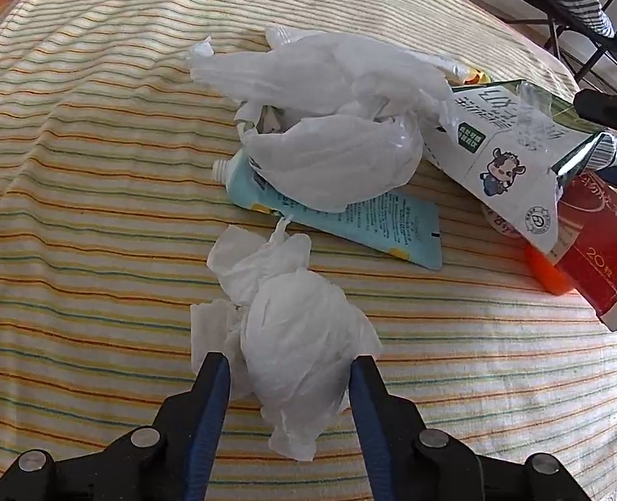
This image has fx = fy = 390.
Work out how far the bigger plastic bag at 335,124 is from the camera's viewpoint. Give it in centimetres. 12.3 cm
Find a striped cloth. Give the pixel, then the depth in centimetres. 48,224, 12.8 cm
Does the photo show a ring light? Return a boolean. False
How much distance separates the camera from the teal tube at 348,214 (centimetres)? 16.0 cm
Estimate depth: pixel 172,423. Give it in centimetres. 7.7 cm
